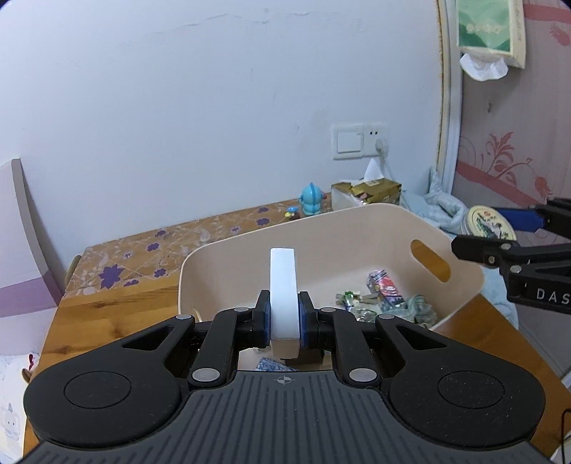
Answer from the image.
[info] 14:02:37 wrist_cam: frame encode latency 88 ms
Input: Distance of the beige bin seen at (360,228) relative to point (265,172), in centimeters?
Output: approx 32.3 centimetres
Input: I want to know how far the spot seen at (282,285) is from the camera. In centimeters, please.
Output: Approximately 13.8 centimetres.
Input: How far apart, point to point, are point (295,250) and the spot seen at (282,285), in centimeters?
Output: Around 21.2 centimetres, point to point.
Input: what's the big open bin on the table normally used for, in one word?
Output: storage
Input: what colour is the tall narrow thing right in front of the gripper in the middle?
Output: white
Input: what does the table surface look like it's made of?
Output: wood, or a wood-look finish
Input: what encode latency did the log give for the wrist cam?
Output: the log gave an encode latency of 88 ms.
